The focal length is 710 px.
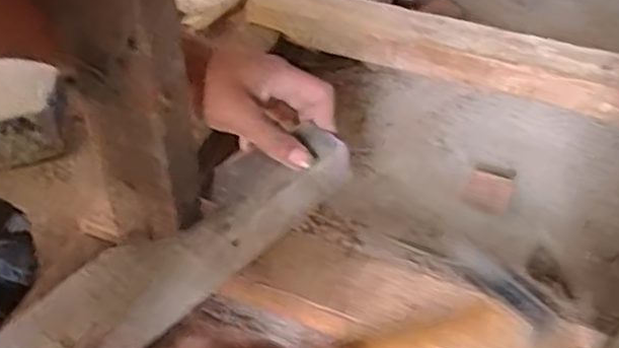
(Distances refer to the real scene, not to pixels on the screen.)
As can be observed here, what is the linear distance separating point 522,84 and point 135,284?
0.424m

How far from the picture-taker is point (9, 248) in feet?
1.853

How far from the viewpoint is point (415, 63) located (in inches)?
28.28

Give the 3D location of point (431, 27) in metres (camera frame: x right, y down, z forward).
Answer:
(0.122, -0.147, 0.718)

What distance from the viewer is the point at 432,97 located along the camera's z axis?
790mm

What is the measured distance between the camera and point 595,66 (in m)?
0.680

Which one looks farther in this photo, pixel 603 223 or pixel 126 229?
pixel 603 223

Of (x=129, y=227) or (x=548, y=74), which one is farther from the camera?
(x=548, y=74)

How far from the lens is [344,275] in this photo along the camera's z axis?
0.531m

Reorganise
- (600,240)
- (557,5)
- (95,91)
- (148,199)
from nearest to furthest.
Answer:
(95,91) → (148,199) → (600,240) → (557,5)

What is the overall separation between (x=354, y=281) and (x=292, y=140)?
0.115m

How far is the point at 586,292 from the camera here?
607mm

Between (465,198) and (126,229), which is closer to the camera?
(126,229)

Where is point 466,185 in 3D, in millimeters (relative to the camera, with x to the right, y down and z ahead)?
(152, 11, 693)

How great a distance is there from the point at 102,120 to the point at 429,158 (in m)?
0.369

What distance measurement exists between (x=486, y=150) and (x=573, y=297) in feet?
0.599

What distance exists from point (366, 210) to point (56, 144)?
1.038ft

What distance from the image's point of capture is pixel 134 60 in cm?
39.9

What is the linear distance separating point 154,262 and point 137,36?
17.0 centimetres

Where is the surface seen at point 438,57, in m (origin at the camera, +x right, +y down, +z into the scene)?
(0.126, -0.114, 0.699)

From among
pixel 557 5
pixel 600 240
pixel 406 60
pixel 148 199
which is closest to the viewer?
pixel 148 199

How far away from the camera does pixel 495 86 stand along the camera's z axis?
70.9 centimetres

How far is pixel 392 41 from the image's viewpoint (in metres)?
0.717
